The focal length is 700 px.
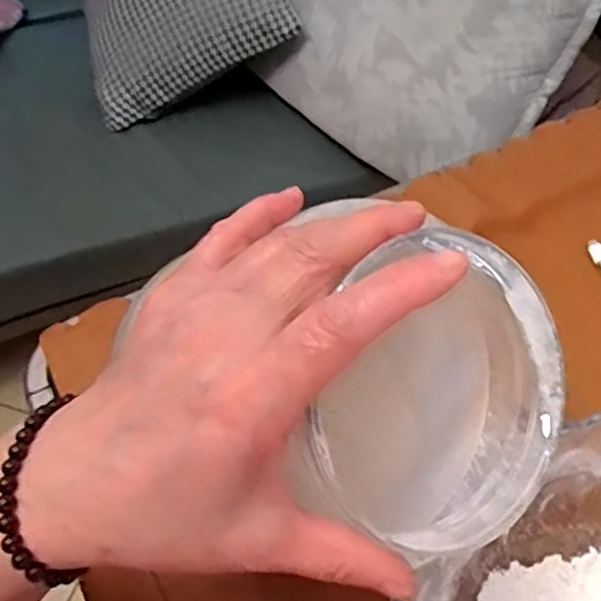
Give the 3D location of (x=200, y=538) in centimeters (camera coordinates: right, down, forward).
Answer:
(-3.0, 7.2, 23.3)

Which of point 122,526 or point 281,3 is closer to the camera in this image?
point 122,526

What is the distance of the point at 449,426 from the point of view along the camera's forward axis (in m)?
0.365

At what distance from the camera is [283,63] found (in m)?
1.171

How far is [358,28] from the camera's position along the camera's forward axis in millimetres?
1101

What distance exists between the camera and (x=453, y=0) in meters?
0.986

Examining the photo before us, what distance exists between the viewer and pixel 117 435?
235mm

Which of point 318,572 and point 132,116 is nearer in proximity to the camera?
point 318,572

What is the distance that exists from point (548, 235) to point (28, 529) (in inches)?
17.23

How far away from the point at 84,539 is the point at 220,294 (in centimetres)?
8.5

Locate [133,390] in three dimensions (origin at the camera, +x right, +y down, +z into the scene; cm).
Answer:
(-5.3, 2.8, 24.0)

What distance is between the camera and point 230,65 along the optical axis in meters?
1.158

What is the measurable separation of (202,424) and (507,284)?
12.9cm

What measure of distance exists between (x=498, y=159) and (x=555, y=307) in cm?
15.0

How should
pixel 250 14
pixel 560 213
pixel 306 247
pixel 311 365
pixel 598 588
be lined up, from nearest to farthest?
pixel 311 365
pixel 306 247
pixel 598 588
pixel 560 213
pixel 250 14

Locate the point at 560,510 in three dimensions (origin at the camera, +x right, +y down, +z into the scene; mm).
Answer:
(141, 112, 378)

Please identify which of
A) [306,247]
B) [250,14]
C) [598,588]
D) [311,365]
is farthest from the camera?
[250,14]

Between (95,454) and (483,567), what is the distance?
0.218 meters

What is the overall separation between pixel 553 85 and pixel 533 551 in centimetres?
78.1

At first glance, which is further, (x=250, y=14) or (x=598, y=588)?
(x=250, y=14)

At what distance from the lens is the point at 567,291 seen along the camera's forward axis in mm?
530

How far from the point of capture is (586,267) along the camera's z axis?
0.538 m

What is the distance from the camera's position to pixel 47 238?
1023mm
